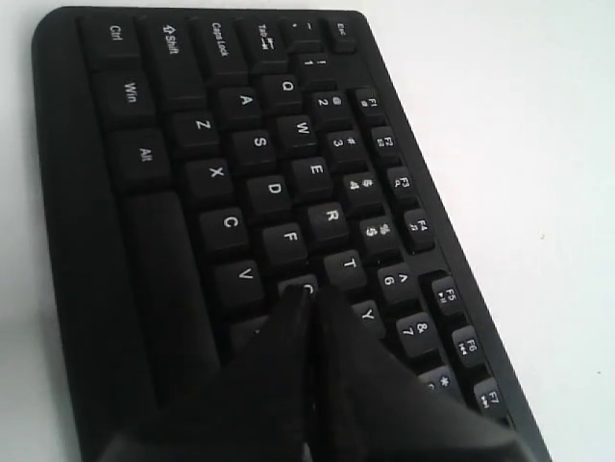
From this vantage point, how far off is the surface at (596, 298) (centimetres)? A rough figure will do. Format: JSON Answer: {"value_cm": 25}
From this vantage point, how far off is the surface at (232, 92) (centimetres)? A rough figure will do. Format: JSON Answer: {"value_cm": 18}
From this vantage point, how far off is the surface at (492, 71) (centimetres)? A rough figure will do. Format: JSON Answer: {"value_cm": 28}
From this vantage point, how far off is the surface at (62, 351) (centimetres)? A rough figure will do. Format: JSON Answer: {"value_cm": 14}
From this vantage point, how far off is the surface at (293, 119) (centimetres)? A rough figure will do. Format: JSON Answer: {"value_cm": 18}
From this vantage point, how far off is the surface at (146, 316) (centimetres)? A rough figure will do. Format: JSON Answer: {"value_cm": 14}
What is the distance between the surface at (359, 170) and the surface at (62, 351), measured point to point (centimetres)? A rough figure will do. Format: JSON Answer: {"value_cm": 12}
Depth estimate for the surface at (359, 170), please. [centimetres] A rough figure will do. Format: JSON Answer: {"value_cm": 19}
